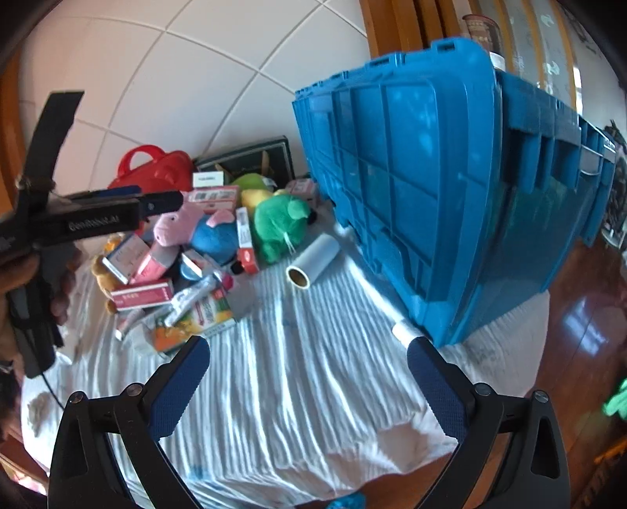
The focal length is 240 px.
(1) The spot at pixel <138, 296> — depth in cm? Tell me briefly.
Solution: Estimated at 38.4 centimetres.
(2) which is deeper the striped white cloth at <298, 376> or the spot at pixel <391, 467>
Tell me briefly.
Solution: Looks like the striped white cloth at <298, 376>.
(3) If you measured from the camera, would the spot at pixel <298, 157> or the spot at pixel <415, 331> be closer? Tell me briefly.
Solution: The spot at pixel <415, 331> is closest.
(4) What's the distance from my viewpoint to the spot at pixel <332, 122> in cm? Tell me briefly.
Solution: 26.1 centimetres from the camera.
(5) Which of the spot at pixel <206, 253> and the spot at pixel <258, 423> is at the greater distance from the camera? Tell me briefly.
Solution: That's the spot at pixel <206, 253>.
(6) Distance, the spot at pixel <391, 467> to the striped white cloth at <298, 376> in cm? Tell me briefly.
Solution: About 15.3 centimetres.
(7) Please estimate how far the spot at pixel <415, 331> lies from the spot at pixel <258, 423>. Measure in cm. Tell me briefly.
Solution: ~21.3 centimetres
